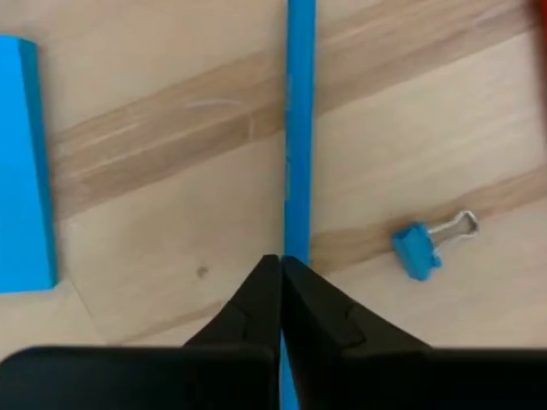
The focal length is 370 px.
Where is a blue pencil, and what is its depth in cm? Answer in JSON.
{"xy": [299, 100], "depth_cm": 10.2}
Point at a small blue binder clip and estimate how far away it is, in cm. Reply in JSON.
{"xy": [415, 248], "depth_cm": 10.8}
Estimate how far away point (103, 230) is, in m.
0.12
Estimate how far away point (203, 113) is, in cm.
10.7
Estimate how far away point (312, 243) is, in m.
0.11
